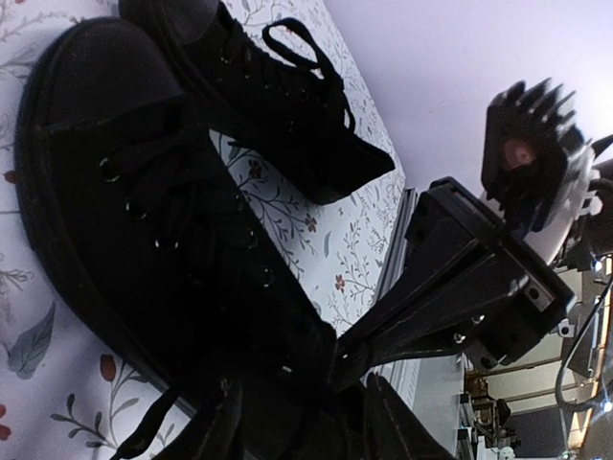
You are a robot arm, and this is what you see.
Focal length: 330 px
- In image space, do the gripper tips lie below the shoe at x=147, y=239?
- Yes.
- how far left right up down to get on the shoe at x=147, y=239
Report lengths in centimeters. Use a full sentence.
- To point right at the shoe at x=147, y=239, I need to shift 5.4 centimetres to the left and 3.8 centimetres up.
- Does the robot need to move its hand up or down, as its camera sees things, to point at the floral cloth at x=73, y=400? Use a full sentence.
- The gripper, to aim squarely at the floral cloth, must move in the image down.
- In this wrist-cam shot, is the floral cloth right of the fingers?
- No
